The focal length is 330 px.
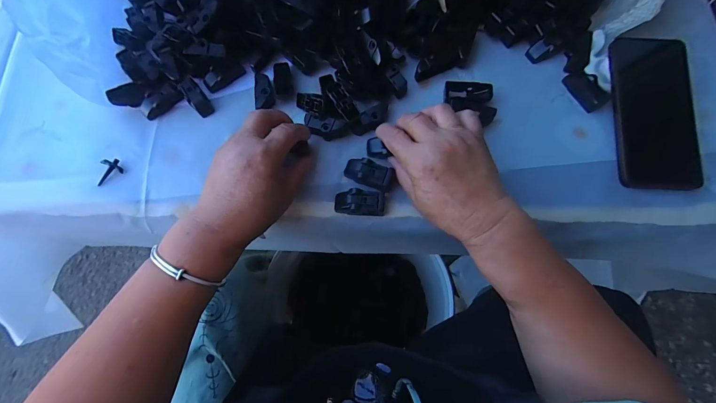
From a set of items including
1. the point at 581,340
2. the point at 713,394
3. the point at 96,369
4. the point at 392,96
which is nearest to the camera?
the point at 96,369

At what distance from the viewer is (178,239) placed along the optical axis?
0.263m

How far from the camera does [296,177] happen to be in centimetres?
32.3

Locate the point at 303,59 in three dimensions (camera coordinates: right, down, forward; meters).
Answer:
(-0.061, -0.160, 0.374)

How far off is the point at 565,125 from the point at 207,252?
15.15 inches

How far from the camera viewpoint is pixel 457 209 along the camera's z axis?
278 millimetres

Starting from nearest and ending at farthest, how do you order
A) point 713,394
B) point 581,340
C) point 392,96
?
point 581,340
point 392,96
point 713,394

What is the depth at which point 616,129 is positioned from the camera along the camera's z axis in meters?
0.350

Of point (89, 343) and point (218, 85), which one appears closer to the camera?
point (89, 343)

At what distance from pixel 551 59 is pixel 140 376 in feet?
1.672

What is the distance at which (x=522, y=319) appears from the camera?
0.903 ft

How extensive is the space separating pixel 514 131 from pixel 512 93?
50 mm

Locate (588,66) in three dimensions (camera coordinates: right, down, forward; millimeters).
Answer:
(257, -150, 367)

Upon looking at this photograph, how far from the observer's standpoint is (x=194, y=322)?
0.281 metres

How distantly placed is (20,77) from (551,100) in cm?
61.1

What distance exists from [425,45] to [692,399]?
96.8 centimetres

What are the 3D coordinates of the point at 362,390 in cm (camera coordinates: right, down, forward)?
(0.5, 18.8, 33.0)

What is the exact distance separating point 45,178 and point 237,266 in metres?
0.217

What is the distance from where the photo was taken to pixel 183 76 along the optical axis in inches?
14.79

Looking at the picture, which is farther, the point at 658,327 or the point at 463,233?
the point at 658,327

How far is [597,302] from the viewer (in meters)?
0.267

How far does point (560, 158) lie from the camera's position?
0.348 m

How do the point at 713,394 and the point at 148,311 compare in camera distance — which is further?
the point at 713,394
